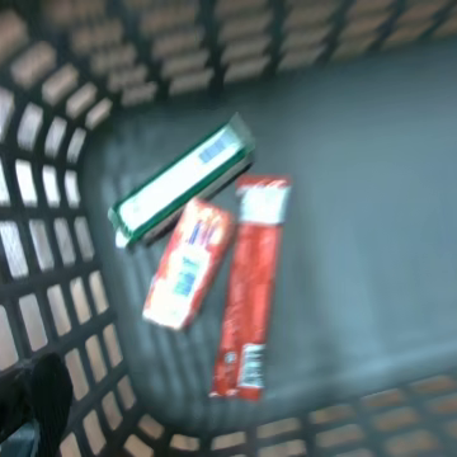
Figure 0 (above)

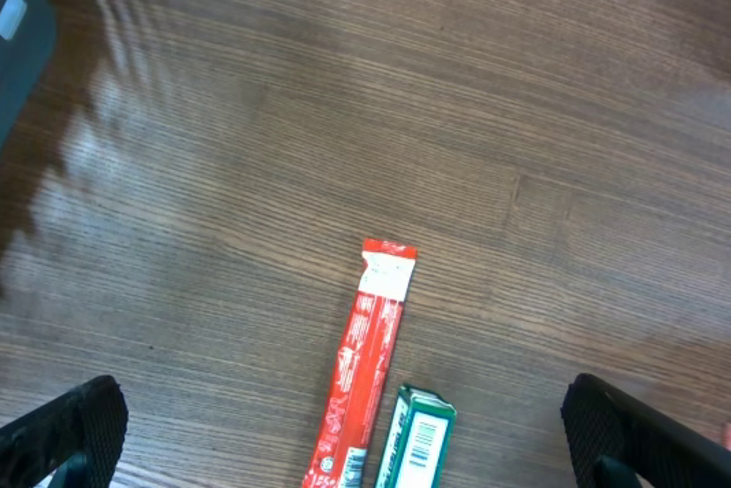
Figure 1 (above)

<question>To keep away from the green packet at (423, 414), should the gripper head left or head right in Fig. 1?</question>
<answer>left</answer>
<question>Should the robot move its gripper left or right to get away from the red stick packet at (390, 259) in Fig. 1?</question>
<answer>left</answer>
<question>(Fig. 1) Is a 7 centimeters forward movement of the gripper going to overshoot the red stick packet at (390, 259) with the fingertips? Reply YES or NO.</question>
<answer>NO</answer>
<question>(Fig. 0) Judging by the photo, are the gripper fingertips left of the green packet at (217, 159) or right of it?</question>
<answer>right</answer>
